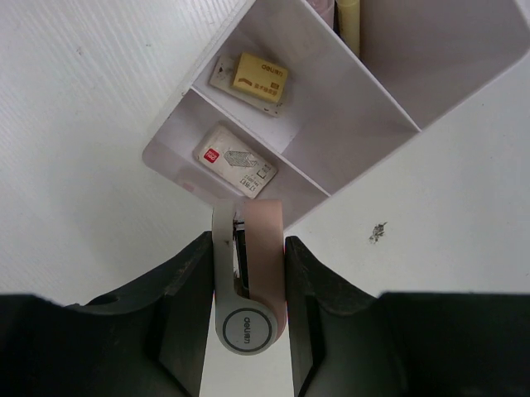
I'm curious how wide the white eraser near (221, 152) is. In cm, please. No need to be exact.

approx. 3 centimetres

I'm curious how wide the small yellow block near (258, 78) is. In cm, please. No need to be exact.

approx. 2 centimetres

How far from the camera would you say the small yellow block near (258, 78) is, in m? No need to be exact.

approx. 0.20 metres

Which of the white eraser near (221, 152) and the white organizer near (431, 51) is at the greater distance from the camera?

the white eraser

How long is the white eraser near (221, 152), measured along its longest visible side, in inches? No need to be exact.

approx. 2 inches

